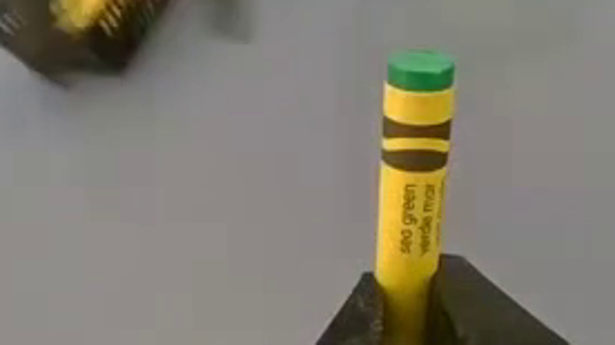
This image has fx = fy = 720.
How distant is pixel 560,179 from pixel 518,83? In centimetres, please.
They're about 6.1 cm apart.
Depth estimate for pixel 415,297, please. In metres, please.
0.092 m, roughly.
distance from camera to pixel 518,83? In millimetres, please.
It's roughly 360 mm from the lens.
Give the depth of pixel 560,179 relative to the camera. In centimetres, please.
Estimated at 32.2 cm.
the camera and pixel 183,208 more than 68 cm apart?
No.
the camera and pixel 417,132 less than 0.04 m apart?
No.
